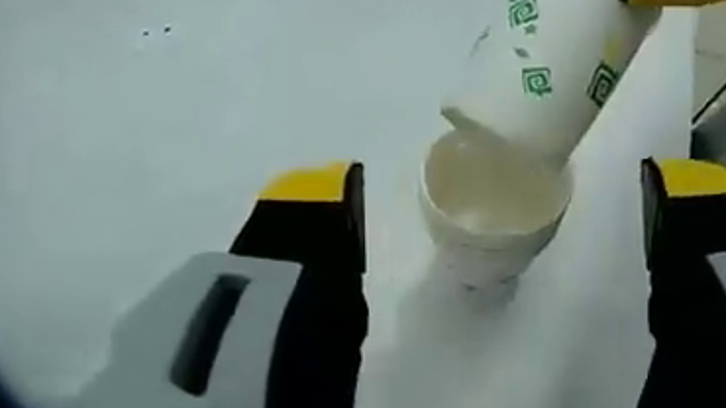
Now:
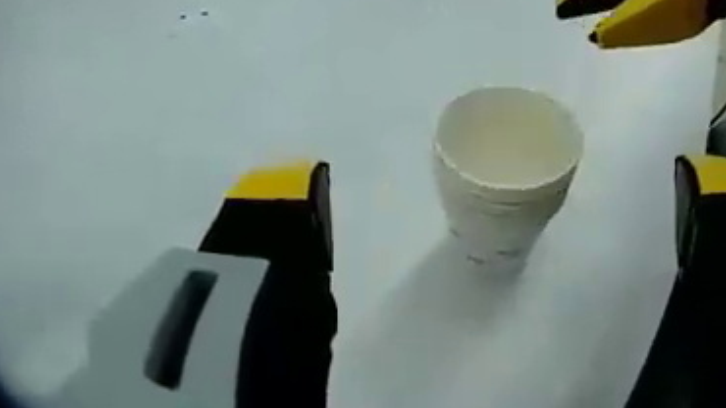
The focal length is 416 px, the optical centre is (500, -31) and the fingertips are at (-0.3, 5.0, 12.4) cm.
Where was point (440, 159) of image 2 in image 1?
[422, 191]
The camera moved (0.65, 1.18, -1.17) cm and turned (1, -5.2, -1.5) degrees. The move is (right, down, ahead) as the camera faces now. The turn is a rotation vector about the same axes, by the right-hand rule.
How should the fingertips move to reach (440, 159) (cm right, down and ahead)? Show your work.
In image 1: (422, 191)
Lens distortion: too large to triangulate
Depth by eye ~ 17.7 cm
Right of the camera ~ -2.8 cm
Down from the camera ~ 8.9 cm
Offset = (right, down, depth) - fingertips = (-2.8, 8.9, 17.7) - (-0.3, 5.0, 12.4) = (-2.5, 3.9, 5.3) cm
Would closing now pinch that exact spot? no
